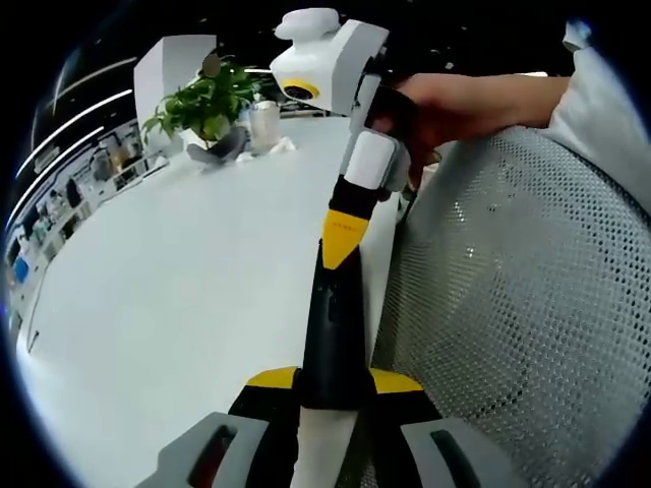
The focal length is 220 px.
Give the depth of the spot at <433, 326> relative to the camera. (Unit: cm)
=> It's roughly 13.5cm from the lens.
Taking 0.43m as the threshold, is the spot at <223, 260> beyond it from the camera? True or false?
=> False
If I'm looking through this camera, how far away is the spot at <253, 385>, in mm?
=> I'd estimate 77mm.
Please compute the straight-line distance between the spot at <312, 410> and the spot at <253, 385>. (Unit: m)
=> Best guess: 0.052m.
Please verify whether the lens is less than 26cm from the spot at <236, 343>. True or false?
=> True
